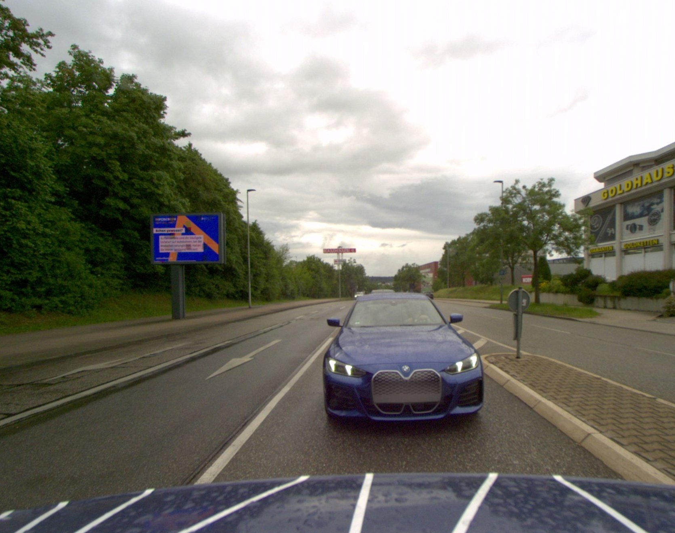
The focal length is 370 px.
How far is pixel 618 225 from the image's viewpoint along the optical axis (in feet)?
103

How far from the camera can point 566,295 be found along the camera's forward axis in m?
30.4

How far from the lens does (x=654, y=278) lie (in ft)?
68.2

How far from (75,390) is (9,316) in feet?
44.5

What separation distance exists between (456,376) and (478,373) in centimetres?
41

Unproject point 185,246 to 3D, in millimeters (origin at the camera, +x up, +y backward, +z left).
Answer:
(988, -20688, 8011)

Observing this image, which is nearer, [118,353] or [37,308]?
[118,353]

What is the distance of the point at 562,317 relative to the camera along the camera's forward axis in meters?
18.0

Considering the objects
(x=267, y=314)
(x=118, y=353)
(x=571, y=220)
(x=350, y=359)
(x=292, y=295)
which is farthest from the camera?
(x=292, y=295)

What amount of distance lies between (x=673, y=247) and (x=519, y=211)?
13.6m

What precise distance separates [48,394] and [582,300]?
1257 inches

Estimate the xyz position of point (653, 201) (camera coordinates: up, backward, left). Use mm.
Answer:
(5213, -27723, -25636)

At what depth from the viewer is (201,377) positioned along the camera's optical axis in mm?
7674

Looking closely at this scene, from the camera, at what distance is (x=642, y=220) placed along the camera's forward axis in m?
28.8

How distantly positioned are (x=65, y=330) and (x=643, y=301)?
102 feet

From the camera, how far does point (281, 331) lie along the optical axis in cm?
1543

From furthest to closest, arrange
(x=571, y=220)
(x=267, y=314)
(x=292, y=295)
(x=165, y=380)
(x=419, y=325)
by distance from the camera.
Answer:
(x=292, y=295) → (x=267, y=314) → (x=571, y=220) → (x=165, y=380) → (x=419, y=325)

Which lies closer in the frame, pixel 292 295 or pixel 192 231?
pixel 192 231

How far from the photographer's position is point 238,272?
38935 mm

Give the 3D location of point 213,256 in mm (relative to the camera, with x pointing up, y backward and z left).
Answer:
(482, -20549, 6506)

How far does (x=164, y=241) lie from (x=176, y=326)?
547cm

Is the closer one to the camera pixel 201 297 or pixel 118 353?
pixel 118 353

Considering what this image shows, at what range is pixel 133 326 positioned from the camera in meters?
17.5
